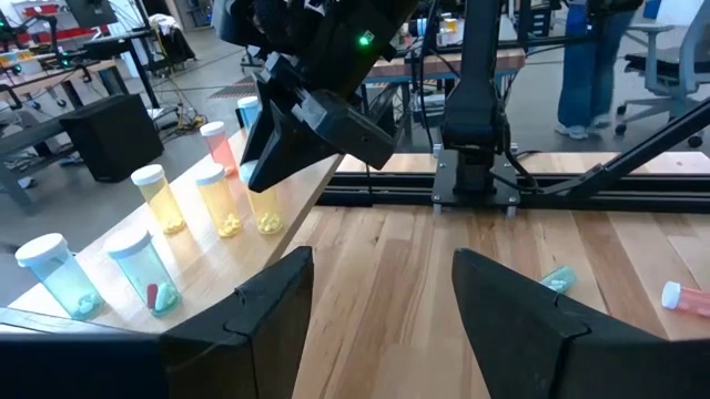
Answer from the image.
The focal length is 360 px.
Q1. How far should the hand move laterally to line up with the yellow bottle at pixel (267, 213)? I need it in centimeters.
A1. left 8.4

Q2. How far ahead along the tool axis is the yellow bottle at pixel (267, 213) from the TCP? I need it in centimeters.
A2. 17.6

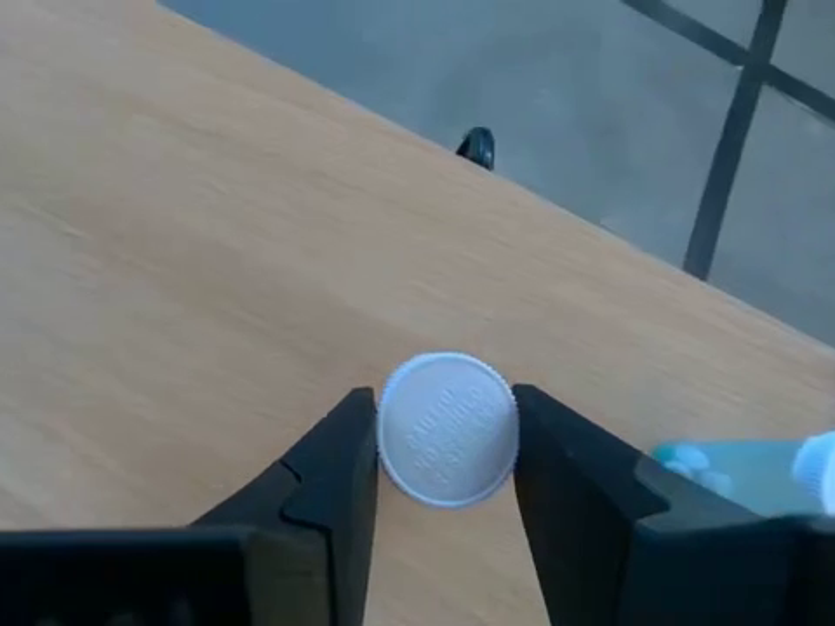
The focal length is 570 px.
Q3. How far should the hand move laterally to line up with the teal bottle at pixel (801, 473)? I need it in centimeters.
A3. right 7.7

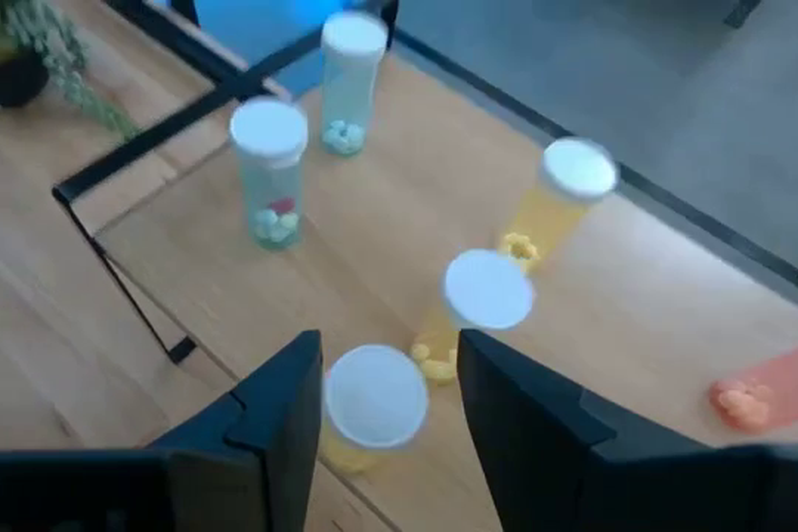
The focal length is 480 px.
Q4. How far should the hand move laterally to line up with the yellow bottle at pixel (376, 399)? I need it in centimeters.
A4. left 0.5

